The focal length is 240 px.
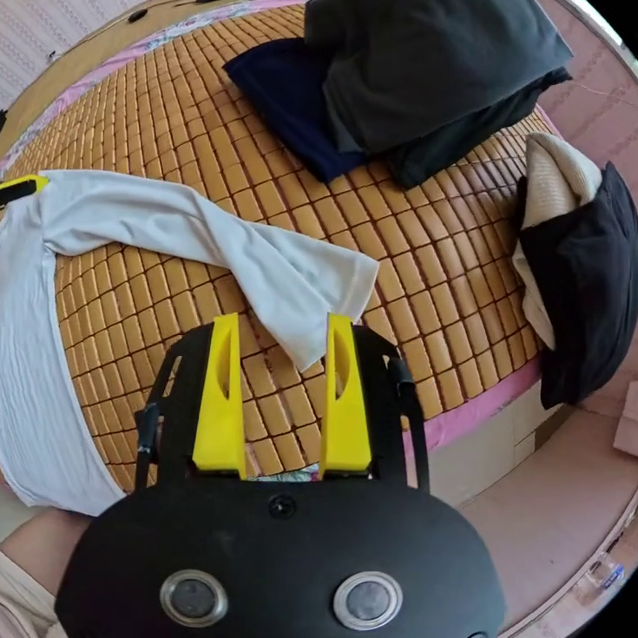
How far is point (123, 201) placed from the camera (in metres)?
0.195

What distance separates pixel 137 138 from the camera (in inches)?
7.99

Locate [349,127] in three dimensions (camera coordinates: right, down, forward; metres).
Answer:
(0.033, -0.170, 0.180)

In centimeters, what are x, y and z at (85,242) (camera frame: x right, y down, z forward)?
(-26.5, -9.0, 18.9)

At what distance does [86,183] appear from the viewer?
0.191m

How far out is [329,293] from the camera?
200 millimetres

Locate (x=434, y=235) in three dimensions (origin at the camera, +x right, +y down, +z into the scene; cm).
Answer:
(10.9, -7.6, 20.8)

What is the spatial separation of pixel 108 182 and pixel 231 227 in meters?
0.193

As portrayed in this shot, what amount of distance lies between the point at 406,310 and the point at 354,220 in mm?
89

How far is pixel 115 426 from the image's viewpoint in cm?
18.1

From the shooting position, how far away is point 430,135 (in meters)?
0.171

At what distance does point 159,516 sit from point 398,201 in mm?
255

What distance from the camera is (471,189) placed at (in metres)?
0.216

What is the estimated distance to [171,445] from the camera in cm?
5.6

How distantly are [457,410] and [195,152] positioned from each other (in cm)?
37.5

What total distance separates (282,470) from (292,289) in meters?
0.157

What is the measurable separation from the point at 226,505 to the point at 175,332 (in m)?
0.187

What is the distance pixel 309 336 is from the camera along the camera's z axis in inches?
7.55
